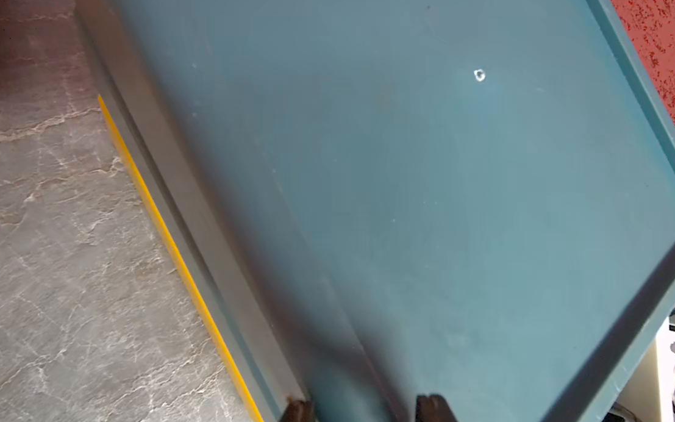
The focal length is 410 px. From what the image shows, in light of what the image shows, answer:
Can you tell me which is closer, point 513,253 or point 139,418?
point 513,253

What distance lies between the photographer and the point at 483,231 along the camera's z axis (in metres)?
0.12

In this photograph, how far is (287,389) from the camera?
0.368 ft

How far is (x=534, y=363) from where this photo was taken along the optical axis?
0.394 feet

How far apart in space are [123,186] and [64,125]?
0.05 meters

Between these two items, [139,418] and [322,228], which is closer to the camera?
[322,228]

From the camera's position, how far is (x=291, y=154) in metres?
0.10

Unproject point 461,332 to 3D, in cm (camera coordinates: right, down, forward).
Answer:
(3.4, 3.1, 11.1)

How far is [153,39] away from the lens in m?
0.09

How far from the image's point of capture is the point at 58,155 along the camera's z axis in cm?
28.2

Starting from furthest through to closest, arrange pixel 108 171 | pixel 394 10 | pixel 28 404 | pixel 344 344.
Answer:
pixel 108 171, pixel 28 404, pixel 394 10, pixel 344 344

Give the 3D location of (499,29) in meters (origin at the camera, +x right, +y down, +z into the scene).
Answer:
(0.058, -0.061, 0.140)

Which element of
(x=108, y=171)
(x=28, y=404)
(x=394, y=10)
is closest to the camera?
(x=394, y=10)

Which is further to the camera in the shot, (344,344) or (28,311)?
(28,311)

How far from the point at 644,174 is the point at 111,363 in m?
0.31

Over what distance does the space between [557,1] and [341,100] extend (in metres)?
0.11

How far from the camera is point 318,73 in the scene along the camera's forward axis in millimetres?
109

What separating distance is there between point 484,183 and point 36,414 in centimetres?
28.0

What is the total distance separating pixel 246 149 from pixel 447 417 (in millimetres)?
69

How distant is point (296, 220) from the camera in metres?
0.10

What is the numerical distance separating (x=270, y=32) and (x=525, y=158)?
3.54 inches

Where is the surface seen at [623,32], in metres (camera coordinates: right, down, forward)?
(0.124, -0.073, 0.166)

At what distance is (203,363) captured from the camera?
0.960ft
